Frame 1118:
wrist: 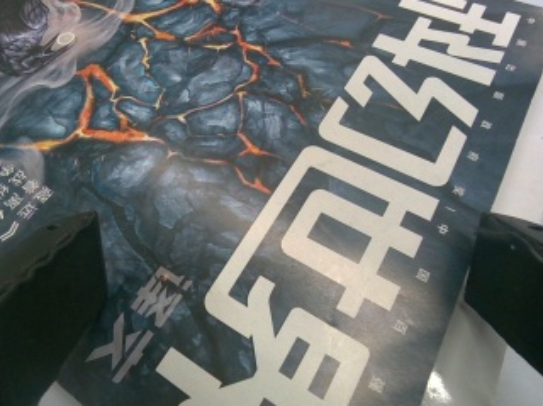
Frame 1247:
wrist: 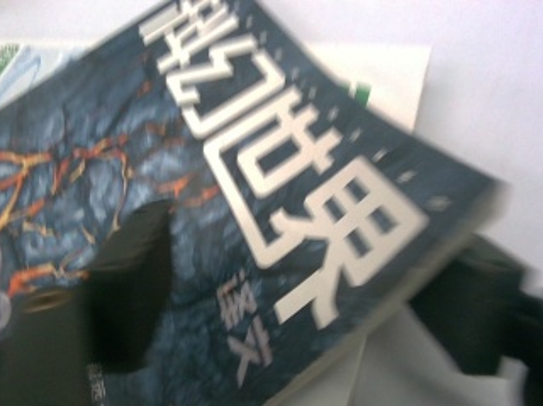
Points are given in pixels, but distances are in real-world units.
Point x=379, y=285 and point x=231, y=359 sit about 0.045 metres from each other.
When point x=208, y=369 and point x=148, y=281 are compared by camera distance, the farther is point x=208, y=369.
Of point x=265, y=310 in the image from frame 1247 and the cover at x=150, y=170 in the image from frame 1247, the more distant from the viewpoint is the cover at x=150, y=170 in the image from frame 1247.
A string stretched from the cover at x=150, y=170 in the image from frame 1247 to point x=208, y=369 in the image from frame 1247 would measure 0.074 metres.
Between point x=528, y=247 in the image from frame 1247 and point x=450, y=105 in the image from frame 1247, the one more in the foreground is point x=528, y=247 in the image from frame 1247.
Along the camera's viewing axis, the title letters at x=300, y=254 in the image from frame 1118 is 0.088 metres out.
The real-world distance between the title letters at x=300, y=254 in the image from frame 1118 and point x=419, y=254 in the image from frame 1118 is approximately 0.034 metres.
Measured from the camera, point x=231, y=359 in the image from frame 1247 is 0.100 metres away.
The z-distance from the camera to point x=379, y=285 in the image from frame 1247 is 0.086 metres.
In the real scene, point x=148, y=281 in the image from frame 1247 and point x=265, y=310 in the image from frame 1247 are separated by 0.040 metres, point to point.
